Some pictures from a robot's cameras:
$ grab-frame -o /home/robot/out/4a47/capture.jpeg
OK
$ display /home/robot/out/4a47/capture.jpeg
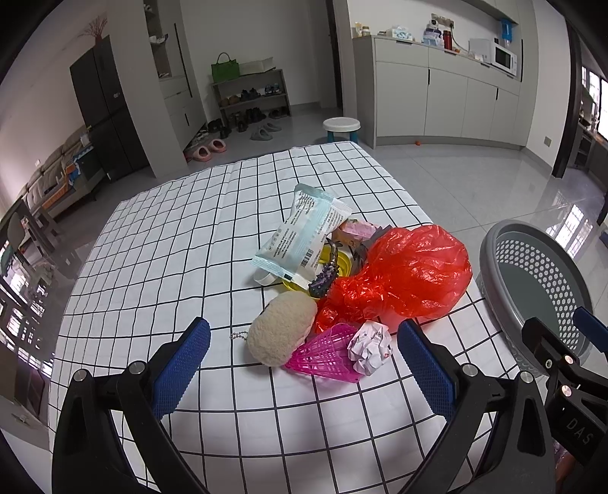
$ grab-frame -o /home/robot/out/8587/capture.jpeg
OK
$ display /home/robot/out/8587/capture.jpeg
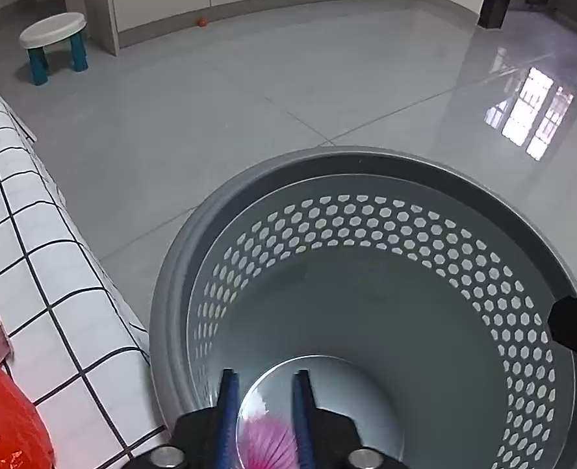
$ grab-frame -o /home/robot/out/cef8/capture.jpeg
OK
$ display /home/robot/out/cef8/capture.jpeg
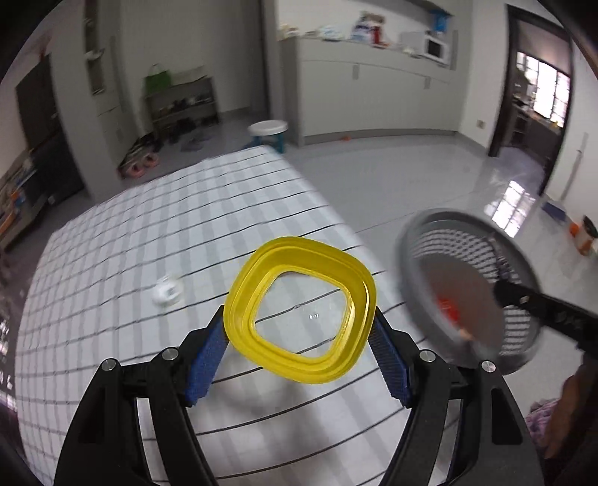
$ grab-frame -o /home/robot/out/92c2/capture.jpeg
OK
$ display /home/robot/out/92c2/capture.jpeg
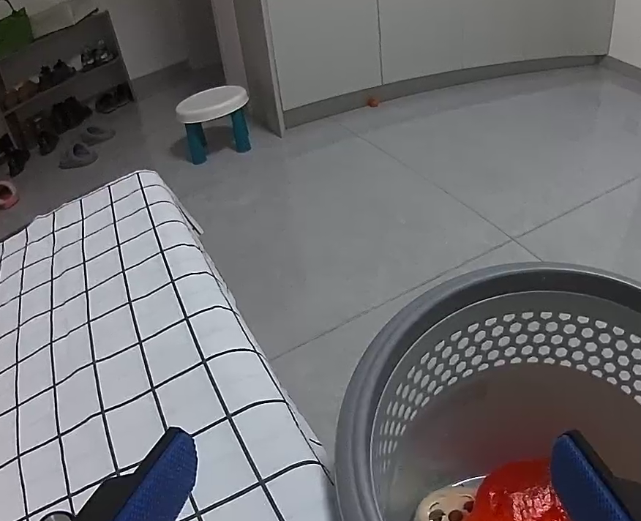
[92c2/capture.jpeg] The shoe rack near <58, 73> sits 209.8 centimeters from the camera.
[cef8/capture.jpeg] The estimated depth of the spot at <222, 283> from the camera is 25.5 centimeters.
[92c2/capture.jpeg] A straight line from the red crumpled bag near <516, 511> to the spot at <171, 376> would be 27.0 centimeters long.
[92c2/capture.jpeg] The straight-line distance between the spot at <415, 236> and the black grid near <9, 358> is 90.5 centimeters.
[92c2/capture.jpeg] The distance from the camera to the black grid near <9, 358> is 30.6 centimeters.
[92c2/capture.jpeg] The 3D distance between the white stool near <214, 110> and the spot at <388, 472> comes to 136.4 centimeters.
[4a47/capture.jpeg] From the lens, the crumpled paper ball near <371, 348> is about 17.4 centimeters away.
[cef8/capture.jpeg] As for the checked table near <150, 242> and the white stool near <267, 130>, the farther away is the white stool.
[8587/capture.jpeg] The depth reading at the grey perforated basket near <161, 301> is 17.3 centimeters.
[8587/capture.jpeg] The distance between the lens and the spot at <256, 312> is 31.3 centimeters.
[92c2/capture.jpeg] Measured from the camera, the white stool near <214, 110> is 139.3 centimeters away.
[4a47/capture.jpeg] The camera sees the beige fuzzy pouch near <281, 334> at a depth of 17.3 centimeters.
